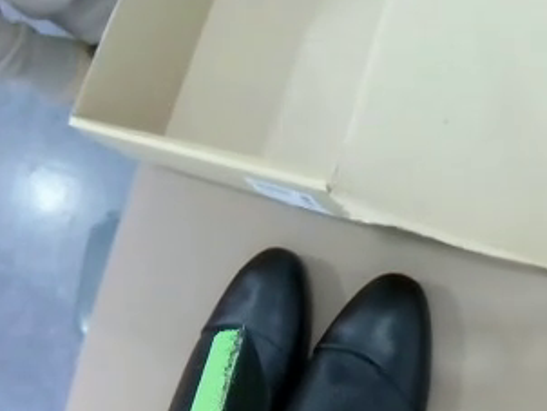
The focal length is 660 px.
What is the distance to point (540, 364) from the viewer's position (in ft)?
1.41

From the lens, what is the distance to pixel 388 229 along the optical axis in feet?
1.61

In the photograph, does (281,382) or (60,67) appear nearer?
(281,382)

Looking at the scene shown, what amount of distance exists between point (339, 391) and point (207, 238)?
7.22 inches

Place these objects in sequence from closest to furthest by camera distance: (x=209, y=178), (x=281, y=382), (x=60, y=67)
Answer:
(x=281, y=382) < (x=209, y=178) < (x=60, y=67)

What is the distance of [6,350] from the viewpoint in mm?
1745

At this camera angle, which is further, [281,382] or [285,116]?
[285,116]

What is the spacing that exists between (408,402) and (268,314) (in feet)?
0.38

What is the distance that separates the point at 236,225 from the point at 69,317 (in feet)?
4.19

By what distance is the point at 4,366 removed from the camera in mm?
1739

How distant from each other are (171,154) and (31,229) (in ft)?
4.86

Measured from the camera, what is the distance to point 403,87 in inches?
15.49

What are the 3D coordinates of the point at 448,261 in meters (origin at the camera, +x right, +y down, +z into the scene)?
(0.127, 0.042, 0.471)

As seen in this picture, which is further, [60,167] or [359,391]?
[60,167]

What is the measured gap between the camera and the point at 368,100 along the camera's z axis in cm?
38.9

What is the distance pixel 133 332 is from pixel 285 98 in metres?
0.24

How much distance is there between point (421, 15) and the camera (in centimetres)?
39.7

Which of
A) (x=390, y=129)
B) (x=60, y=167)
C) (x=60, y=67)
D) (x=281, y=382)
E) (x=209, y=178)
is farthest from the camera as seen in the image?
(x=60, y=167)

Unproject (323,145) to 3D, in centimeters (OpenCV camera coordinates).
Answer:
(4.0, -4.7, 52.3)

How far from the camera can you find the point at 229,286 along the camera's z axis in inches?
19.59

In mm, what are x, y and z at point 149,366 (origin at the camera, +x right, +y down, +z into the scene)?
(-106, 137, 544)

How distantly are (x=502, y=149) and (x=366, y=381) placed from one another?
178mm

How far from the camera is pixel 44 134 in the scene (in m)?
1.84
